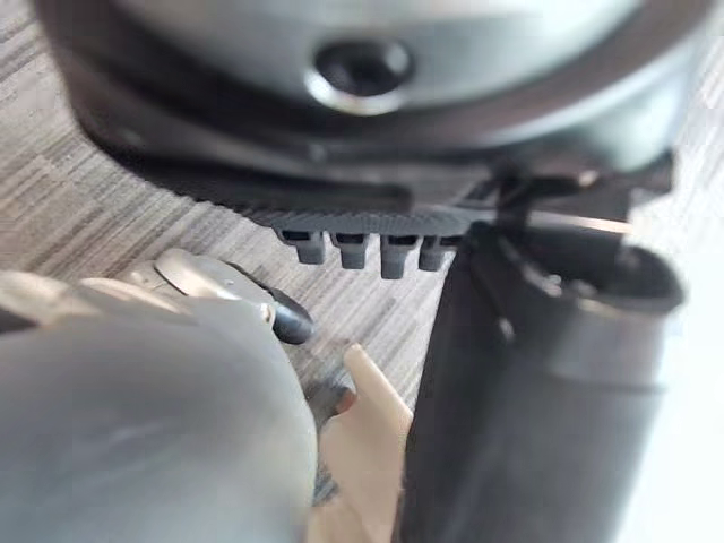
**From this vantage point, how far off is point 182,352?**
13.0 centimeters

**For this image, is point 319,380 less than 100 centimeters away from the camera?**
yes

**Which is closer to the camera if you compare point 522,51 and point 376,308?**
point 522,51

